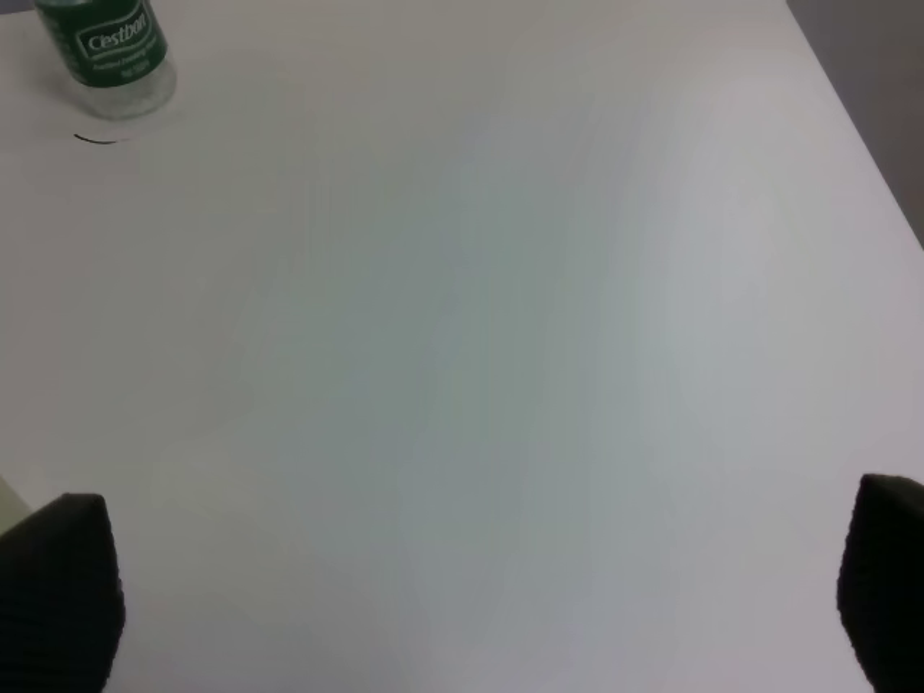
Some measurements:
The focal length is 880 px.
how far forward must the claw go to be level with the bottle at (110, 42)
38.3 centimeters.
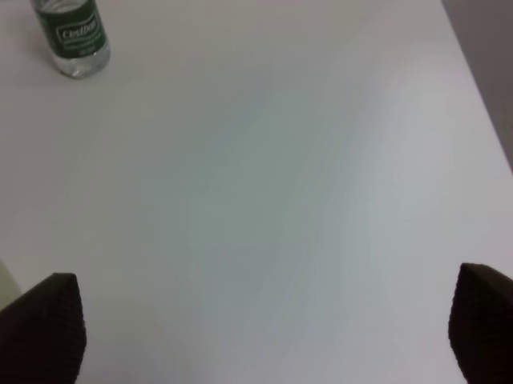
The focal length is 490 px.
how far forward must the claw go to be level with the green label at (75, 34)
38.2 centimeters.
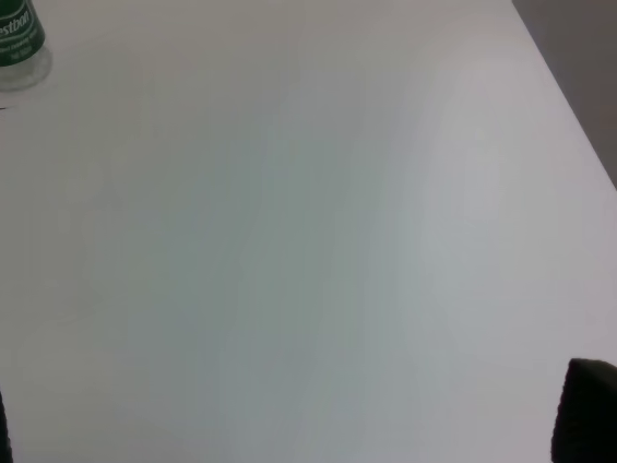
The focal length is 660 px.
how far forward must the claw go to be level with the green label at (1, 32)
38.3 centimeters.
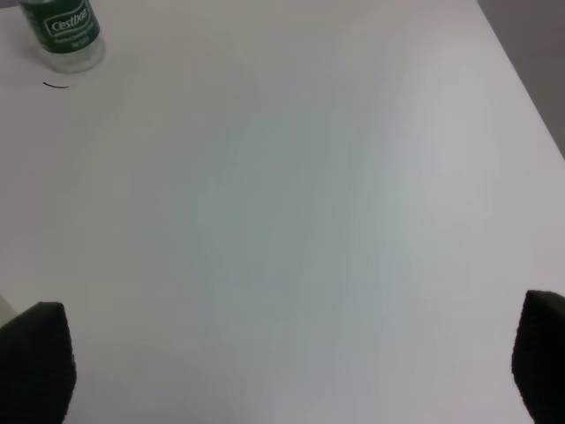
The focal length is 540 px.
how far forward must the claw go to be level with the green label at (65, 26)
38.3 centimeters.
